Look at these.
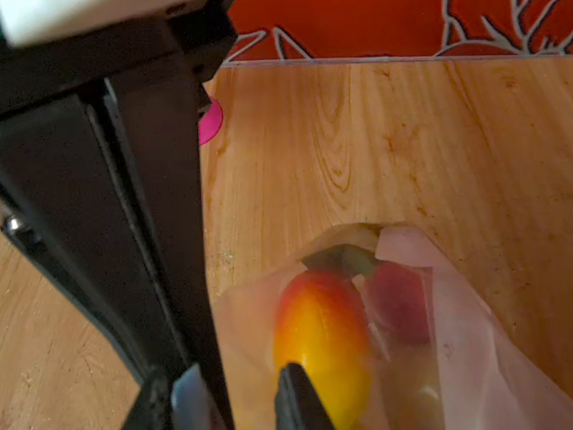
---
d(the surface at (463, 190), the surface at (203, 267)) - 0.388m
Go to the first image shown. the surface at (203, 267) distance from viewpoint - 0.112m
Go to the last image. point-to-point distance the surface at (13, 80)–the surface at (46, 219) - 0.027m
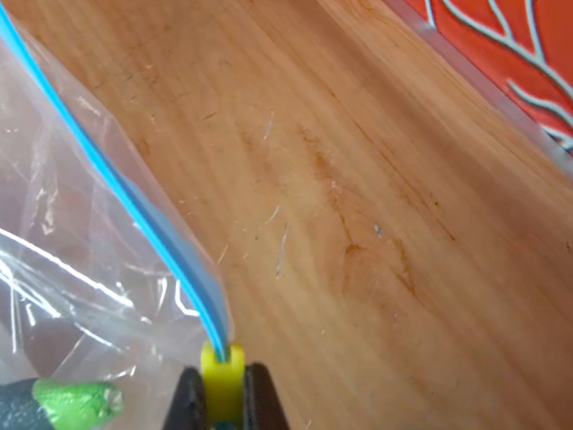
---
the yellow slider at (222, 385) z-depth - 0.093m
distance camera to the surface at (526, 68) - 0.374m
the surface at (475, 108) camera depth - 0.373m
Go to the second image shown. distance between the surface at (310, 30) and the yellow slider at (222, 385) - 0.345m
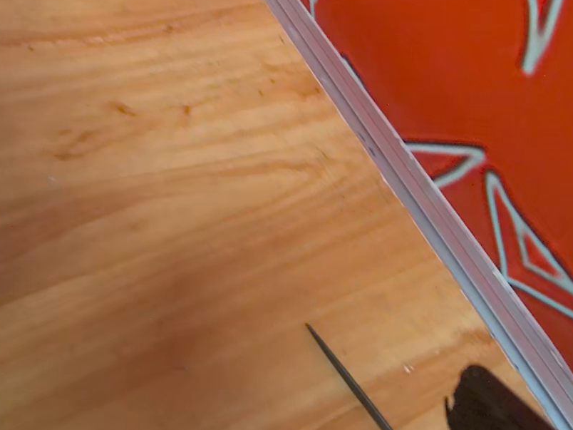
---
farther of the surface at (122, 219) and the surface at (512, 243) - the surface at (512, 243)
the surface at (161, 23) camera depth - 0.315m
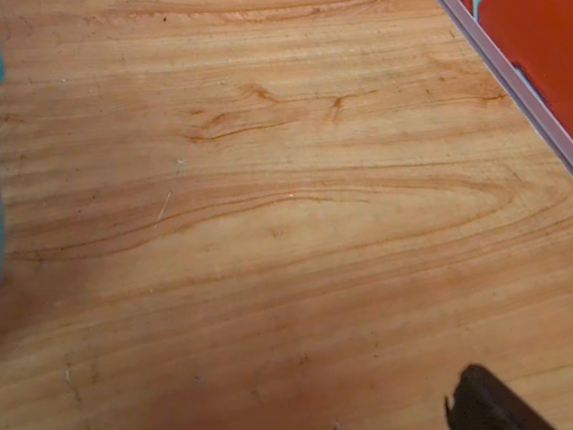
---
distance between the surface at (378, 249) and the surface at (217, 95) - 0.101m
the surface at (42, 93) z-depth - 0.207m
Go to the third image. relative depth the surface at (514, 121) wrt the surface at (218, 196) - 0.057m
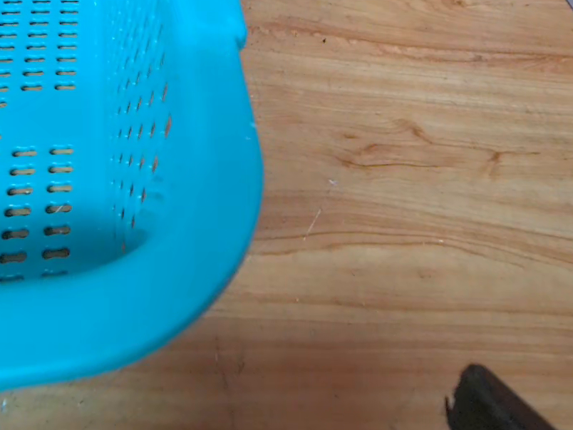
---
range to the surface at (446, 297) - 0.209m
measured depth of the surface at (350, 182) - 0.226m
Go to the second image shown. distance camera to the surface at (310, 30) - 0.389m
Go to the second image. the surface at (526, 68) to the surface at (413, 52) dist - 0.081m
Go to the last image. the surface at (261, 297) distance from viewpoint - 0.191m
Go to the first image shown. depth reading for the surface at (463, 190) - 0.456m
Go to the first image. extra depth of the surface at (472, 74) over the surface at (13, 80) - 0.438m
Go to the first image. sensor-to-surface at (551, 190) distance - 0.456m
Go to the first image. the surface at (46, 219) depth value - 0.091m
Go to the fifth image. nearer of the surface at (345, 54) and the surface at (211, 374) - the surface at (211, 374)
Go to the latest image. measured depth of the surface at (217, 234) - 0.085m
